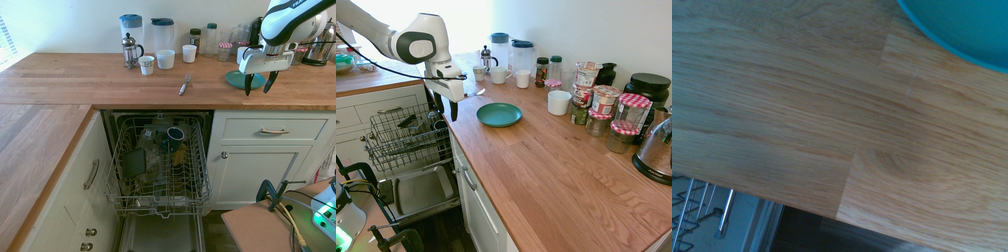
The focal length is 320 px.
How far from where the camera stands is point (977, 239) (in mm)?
171

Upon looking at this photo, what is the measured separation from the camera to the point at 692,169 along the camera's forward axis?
16.6 cm
